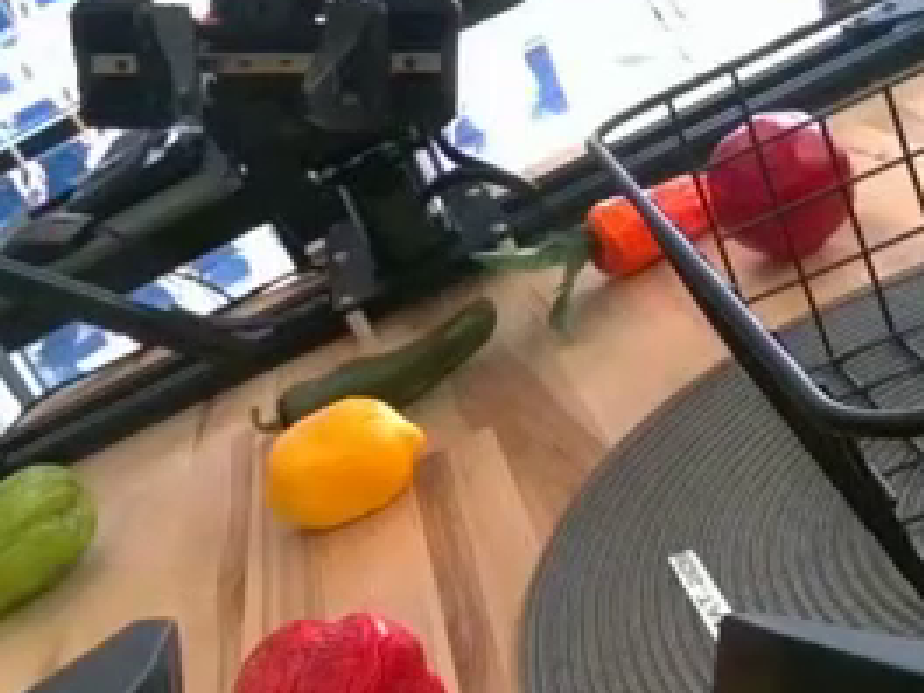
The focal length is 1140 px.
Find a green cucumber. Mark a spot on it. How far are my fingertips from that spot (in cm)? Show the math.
Where the fingertips would meet: at (461, 662), depth ≈ 10.9 cm
Green cucumber: at (393, 376), depth ≈ 60.2 cm
Ahead = object depth − fingertip depth = 60.2 − 10.9 = 49.3 cm
Right of the fingertips ≈ 1.2 cm
Down from the fingertips ≈ -6.8 cm
Straight-line distance = √(ahead² + right² + down²) = √(49.3² + 1.2² + (-6.8)²) = 49.8 cm
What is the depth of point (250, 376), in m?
0.77
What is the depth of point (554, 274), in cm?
67.6
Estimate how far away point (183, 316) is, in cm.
75.3
